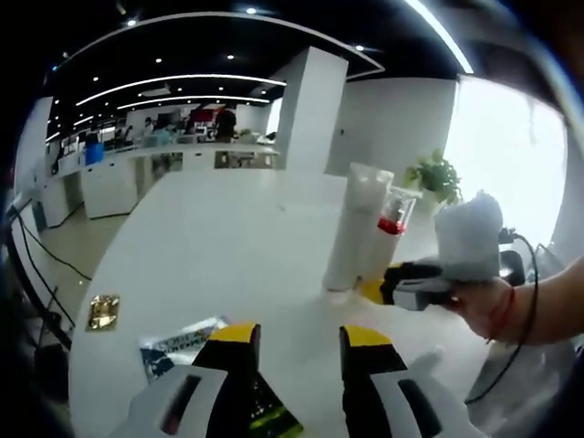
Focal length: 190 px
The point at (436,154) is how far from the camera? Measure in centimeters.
83.4 centimeters
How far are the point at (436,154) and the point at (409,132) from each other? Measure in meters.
1.589 meters
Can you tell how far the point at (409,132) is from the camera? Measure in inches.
77.6 inches
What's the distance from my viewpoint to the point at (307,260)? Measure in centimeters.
34.8 centimeters
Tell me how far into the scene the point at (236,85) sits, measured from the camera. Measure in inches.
157.3 inches
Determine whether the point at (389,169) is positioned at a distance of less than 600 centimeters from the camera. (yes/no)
Yes
